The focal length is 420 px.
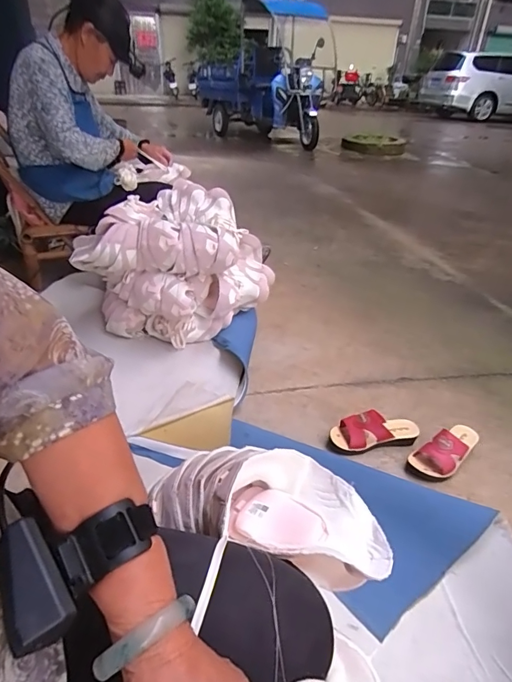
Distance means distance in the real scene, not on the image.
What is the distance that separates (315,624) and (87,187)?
56.02 inches

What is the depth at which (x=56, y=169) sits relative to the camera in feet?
4.429

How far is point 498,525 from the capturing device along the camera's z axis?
80.9 centimetres

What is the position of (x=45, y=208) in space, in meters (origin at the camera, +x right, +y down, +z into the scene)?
(-0.708, -0.446, 1.407)

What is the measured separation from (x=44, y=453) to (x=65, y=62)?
1.408 meters

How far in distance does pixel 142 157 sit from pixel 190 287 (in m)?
0.667

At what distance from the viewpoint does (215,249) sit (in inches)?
45.17

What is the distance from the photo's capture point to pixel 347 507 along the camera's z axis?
20.58 inches

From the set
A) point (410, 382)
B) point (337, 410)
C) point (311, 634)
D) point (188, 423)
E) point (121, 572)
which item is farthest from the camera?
point (410, 382)

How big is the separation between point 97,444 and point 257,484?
14.06 inches

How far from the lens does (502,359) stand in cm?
139.9

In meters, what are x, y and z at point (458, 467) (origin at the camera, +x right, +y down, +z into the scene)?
(0.467, 0.292, 0.965)

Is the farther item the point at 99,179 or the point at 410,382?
the point at 99,179

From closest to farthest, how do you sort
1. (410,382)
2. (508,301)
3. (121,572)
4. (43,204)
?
1. (121,572)
2. (410,382)
3. (43,204)
4. (508,301)

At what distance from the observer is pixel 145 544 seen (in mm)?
270

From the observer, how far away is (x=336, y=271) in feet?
6.408

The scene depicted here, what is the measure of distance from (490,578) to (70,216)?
58.75 inches

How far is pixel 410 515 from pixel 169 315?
78.2cm

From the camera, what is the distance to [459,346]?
57.99 inches

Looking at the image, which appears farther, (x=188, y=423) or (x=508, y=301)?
(x=508, y=301)

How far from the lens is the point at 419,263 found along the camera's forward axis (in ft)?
6.925

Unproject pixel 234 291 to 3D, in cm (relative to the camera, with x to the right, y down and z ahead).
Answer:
(-6.3, -14.8, 124.1)

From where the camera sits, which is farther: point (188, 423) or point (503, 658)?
point (188, 423)
